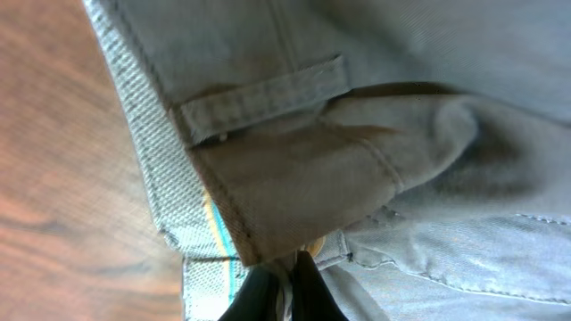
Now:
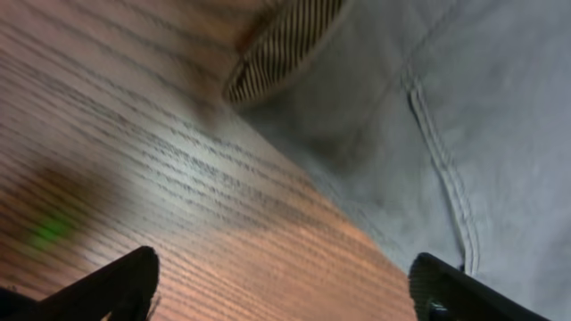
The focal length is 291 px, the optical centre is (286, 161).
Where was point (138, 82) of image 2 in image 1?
out of view
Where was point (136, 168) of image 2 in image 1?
out of view
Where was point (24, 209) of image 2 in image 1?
out of view
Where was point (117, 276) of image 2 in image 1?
on the gripper
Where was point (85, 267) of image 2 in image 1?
out of view
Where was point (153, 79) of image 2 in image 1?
out of view
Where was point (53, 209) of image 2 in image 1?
out of view
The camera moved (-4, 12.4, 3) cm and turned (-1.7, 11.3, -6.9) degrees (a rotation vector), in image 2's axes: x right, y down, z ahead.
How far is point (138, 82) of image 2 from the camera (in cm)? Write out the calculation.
In image 1: out of view, so can't triangulate
Depth by eye ~ 11.5 cm
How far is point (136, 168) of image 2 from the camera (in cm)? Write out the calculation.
In image 1: out of view, so can't triangulate
Depth by eye ~ 13.3 cm
